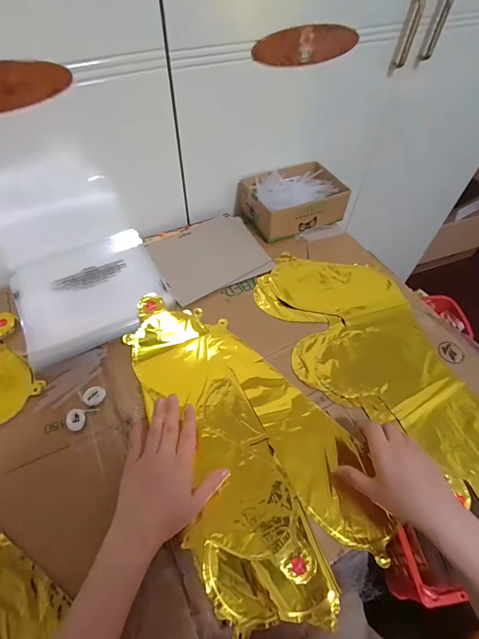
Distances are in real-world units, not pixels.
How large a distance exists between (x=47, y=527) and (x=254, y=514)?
23.2 cm

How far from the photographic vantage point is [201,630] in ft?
1.086

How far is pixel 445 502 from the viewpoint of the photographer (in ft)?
1.031

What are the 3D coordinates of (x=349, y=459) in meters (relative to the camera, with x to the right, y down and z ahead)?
(0.139, 0.177, 0.416)

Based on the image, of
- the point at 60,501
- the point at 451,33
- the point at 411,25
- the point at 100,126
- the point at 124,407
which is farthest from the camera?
the point at 451,33

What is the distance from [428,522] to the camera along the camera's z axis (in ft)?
1.020

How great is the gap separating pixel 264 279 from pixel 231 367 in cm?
19.2

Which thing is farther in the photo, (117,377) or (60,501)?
(117,377)

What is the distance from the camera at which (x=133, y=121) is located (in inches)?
20.47

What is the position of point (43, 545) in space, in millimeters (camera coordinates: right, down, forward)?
(-213, 245, 358)

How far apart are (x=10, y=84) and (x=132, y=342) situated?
14.06 inches

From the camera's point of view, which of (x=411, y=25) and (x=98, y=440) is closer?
(x=98, y=440)

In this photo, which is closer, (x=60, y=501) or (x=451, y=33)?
(x=60, y=501)

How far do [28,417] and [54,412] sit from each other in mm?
34

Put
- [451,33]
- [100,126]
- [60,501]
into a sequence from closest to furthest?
1. [60,501]
2. [100,126]
3. [451,33]

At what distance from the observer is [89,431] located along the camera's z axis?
0.429 metres

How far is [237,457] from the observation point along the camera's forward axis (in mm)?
414

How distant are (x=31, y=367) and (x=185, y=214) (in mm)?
399

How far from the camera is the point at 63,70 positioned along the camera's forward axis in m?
0.424

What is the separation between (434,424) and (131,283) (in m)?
0.509

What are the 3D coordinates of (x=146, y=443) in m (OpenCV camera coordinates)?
(-0.106, 0.141, 0.377)

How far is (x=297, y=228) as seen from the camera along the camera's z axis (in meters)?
0.649

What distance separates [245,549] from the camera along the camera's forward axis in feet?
1.180
